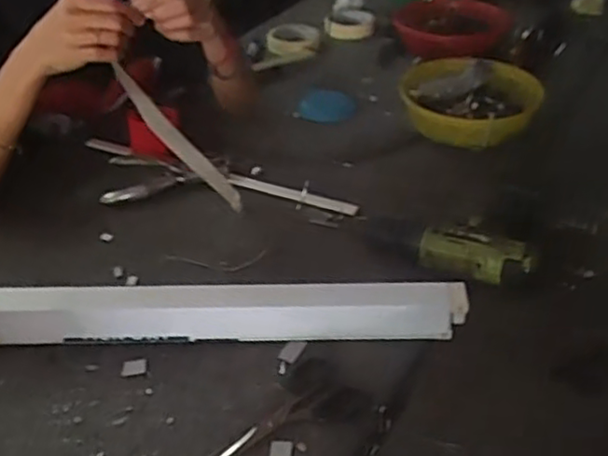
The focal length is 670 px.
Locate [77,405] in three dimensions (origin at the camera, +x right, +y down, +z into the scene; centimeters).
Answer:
(-19.6, 15.4, 58.9)

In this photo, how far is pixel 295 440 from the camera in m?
0.550

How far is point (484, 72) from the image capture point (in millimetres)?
943

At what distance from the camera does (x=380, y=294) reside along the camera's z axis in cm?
60.5

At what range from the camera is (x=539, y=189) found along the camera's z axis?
743 mm

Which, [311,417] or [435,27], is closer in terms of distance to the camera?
[311,417]

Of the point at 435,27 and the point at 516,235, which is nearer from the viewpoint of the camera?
the point at 516,235

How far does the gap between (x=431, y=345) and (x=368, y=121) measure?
418 mm

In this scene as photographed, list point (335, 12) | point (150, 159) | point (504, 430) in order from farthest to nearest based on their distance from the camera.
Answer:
point (335, 12) > point (150, 159) > point (504, 430)

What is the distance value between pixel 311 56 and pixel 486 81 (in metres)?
0.325

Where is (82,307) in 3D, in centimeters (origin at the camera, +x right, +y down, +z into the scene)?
(-20.0, 7.2, 61.3)

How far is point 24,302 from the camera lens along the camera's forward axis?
619 millimetres

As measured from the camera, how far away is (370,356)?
0.618 m

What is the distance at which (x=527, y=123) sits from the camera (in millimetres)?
841

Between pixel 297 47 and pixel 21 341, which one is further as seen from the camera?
pixel 297 47

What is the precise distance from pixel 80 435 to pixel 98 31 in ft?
1.237

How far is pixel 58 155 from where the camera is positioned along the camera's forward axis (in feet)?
3.010

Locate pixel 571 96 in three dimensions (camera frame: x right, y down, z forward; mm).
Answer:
(376, -185, 932)

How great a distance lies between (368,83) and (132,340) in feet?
1.949

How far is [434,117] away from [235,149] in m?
0.262

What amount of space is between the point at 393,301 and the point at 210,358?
0.180 metres

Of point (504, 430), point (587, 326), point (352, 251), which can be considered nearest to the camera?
point (504, 430)

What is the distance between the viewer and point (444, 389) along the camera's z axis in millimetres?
584
